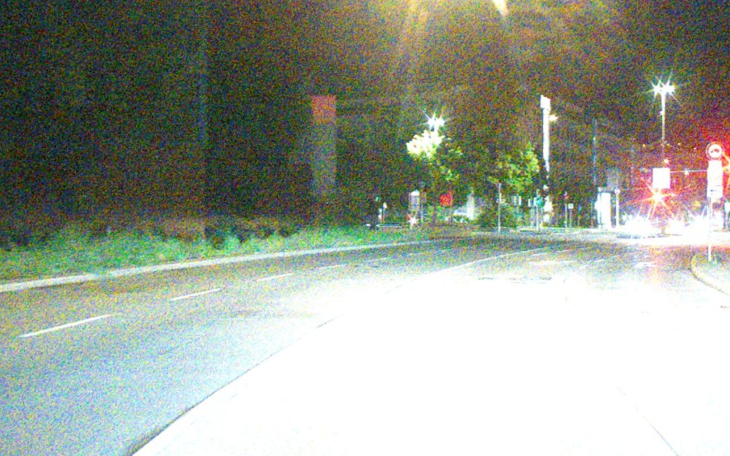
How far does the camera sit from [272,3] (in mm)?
56904

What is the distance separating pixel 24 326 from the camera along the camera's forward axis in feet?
49.7

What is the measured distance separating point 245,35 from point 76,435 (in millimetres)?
51152

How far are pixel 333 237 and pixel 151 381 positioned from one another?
3674 centimetres

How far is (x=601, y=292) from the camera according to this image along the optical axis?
23.6 m

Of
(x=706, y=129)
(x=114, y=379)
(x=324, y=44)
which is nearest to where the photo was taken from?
(x=114, y=379)

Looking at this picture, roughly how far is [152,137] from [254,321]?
1302 inches

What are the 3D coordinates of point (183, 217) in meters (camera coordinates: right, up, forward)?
(-7.69, 0.41, 49.02)

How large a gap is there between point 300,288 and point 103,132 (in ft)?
54.9

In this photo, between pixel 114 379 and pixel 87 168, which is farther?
pixel 87 168

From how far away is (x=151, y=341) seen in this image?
44.9 feet

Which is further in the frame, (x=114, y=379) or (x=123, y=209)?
(x=123, y=209)

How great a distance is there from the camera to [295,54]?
59.6m

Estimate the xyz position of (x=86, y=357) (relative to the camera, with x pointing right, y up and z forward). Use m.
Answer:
(-2.88, -1.28, 11.95)

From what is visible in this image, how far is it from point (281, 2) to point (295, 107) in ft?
16.5

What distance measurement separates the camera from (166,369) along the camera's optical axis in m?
11.3

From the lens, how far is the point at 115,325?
1555 cm

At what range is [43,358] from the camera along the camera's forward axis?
11863mm

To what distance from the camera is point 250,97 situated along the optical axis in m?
57.9

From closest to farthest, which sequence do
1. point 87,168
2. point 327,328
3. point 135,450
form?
point 135,450 → point 327,328 → point 87,168

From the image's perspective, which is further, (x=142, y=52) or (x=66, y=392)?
(x=142, y=52)

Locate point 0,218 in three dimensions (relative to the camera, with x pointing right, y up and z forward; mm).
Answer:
(-13935, 351, 44261)

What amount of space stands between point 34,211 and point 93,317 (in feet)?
98.5
